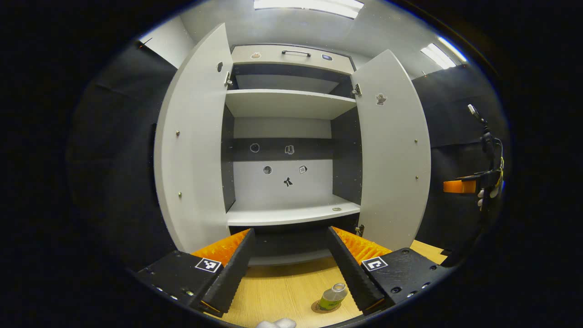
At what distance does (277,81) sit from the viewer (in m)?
0.53

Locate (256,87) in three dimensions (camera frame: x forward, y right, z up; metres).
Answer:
(0.567, -0.173, 0.412)

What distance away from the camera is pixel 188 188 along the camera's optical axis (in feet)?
0.61

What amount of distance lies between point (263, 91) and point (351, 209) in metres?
0.53

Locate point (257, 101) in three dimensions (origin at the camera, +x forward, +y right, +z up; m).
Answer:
(0.454, -0.130, 0.255)

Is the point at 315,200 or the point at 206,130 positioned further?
the point at 315,200

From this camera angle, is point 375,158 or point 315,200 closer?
point 375,158

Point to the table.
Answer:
(282, 291)

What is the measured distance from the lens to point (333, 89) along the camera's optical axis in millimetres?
601

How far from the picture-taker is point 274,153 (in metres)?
0.66

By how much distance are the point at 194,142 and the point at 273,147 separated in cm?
45.7

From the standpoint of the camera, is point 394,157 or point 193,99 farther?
point 394,157

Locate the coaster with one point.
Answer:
(316, 307)

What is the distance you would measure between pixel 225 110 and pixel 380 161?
53.5 centimetres

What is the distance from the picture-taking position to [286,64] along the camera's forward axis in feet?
1.29

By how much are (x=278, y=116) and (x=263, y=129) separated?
3.86 inches

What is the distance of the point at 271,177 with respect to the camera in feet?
2.18

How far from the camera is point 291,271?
496mm

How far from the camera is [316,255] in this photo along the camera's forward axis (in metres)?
0.46
